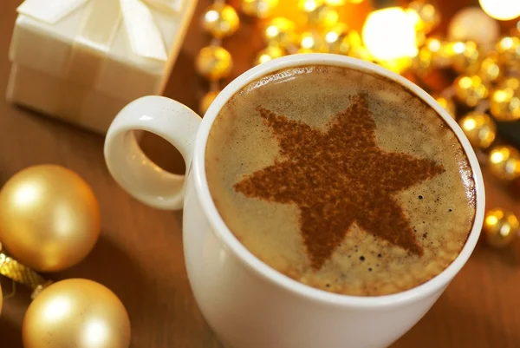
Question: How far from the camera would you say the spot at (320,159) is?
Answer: approximately 309 mm

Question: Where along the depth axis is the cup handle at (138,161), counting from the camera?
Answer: approximately 345 mm

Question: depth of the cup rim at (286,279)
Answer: approximately 281 mm

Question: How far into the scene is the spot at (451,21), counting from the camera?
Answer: approximately 442 mm

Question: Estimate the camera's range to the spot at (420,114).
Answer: approximately 322 mm

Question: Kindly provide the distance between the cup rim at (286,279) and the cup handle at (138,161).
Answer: approximately 86 mm

